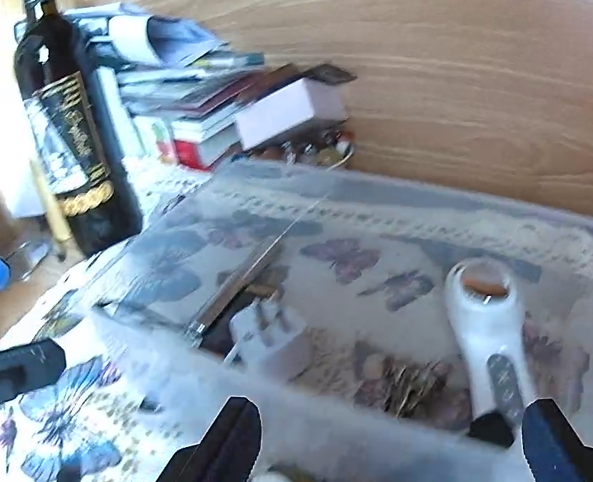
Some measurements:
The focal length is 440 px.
In this photo, of the spot at (x=39, y=102) and the spot at (x=261, y=317), the more distant one is the spot at (x=39, y=102).
In the depth comparison of the spot at (x=424, y=30) and the spot at (x=544, y=342), the closer one is the spot at (x=544, y=342).
Judging by eye, the spot at (x=385, y=8) is 33 centimetres from the camera.
Straight-line distance, the spot at (x=125, y=310) to the spot at (x=385, y=8): 31 centimetres.
Measured from the camera, the spot at (x=125, y=310) is 30 centimetres away.
Judging by eye, the spot at (x=261, y=164) is 30 centimetres from the camera.
The spot at (x=39, y=102) lies at a distance from the spot at (x=261, y=164) of about 19 centimetres.
